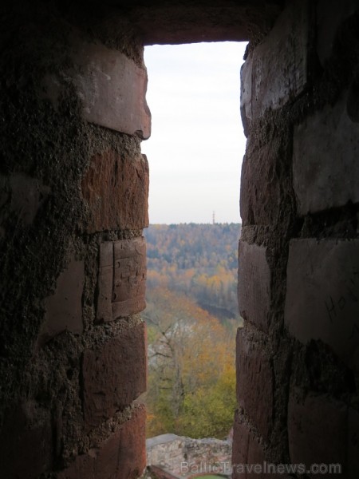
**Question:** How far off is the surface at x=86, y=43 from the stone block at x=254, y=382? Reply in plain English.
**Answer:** My estimate is 36.9 centimetres.

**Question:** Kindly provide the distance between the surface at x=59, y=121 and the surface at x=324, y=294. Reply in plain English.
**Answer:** That's roughly 29.7 centimetres.

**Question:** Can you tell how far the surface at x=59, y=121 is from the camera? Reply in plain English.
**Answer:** 73.1 centimetres, roughly.

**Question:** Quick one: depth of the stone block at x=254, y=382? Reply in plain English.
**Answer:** Looks like 75.2 centimetres.

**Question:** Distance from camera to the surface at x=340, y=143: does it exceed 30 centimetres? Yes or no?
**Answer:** yes

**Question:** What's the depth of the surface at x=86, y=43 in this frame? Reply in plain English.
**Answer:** Depth: 74.5 centimetres.

